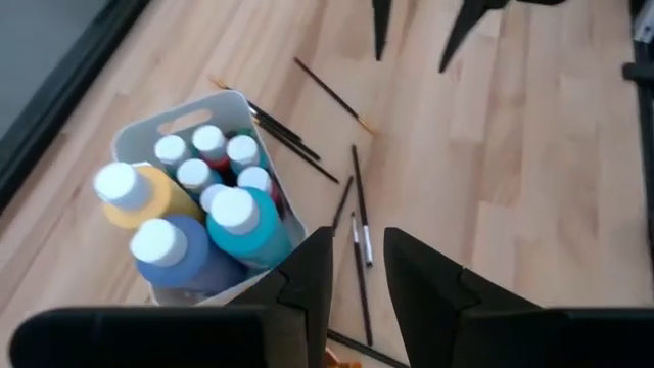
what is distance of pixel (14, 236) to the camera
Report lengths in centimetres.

36.5

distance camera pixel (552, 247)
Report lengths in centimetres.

37.1

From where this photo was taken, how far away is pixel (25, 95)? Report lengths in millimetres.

413

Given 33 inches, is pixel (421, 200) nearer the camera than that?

Yep.

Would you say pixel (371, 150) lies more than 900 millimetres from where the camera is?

Nope.

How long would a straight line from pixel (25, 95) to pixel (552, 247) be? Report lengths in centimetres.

66.4

